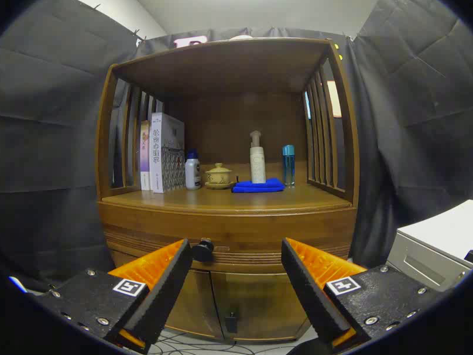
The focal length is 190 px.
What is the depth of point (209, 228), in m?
0.314
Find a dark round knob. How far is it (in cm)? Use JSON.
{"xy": [202, 250], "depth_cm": 28.7}
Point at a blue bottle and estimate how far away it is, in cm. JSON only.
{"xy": [288, 150], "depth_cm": 54.2}
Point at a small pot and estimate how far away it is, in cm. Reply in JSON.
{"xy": [220, 181], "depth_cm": 54.3}
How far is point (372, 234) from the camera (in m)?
0.881
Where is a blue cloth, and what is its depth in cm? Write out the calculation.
Pixel: (273, 185)
Endpoints: (232, 188), (282, 183)
Size in the image = √((282 − 232)² + (188 − 183)²) = 50 px
Physical size ≈ 13.0 cm
Depth = focal length × physical size ÷ size in the image = 190 × 13.0 ÷ 50 = 49.4 cm
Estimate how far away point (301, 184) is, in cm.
58.9
